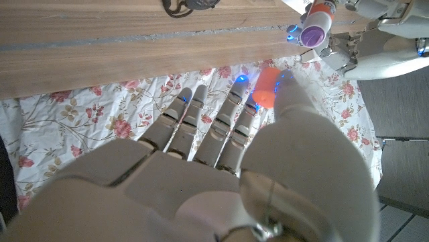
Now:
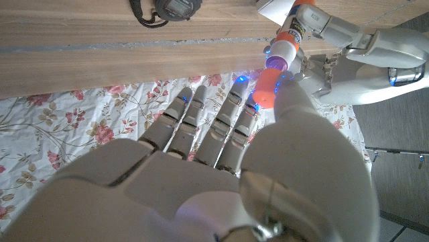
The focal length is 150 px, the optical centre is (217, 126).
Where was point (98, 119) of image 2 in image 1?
[116, 114]
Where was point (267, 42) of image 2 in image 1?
[281, 29]
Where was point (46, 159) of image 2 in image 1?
[70, 153]
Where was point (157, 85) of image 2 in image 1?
[170, 78]
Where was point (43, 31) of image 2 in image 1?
[78, 25]
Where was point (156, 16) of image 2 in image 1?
[182, 6]
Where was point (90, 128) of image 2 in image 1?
[108, 122]
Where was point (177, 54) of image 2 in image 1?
[194, 46]
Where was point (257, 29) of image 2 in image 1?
[272, 17]
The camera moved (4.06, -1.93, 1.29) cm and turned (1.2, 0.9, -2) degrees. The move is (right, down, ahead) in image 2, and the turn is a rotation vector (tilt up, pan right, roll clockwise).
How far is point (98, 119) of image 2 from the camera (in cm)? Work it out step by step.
Match in image 1: (116, 114)
Lens distortion: small
Corrected for the turn = (116, 114) rotated by (-1.2, -0.9, 2) degrees = (113, 113)
Parallax in x = 113 − 98 = 15 px
Pixels from centre = 113 − 217 = -104 px
Depth = (focal length × move right − pixels from centre × move ahead) / parallax = (150 × 4.06 − (-104) × 1.29) / 15 = (609 − (-134.16)) / 15 = 743.16 / 15 = 49.5 cm
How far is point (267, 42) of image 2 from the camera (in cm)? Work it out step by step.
Match in image 1: (281, 29)
Lens distortion: small, but non-square pixels can throw off triangulation
Estimated depth ≈ 44.1 cm
